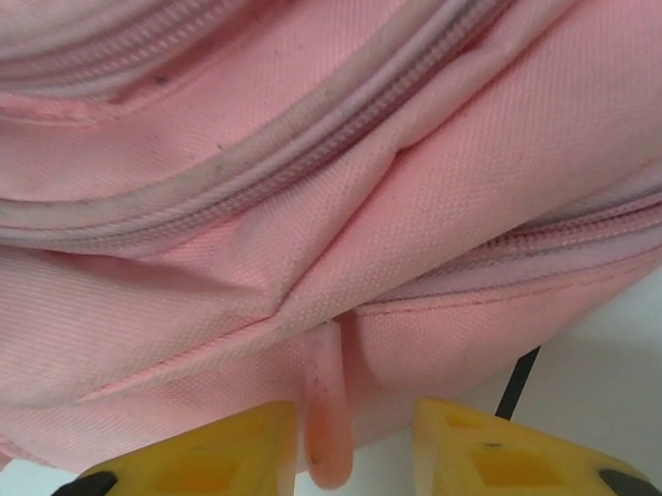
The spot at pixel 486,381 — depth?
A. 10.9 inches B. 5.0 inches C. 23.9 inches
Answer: B. 5.0 inches
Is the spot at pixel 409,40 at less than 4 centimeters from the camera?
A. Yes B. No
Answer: B. No
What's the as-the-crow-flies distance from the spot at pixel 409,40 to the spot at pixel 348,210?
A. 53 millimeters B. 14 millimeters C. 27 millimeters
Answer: C. 27 millimeters
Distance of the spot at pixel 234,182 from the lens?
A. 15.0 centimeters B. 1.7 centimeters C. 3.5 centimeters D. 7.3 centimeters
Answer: D. 7.3 centimeters
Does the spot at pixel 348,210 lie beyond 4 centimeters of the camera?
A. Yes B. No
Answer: A. Yes
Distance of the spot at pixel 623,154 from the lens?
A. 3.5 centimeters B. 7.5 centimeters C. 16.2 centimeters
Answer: B. 7.5 centimeters
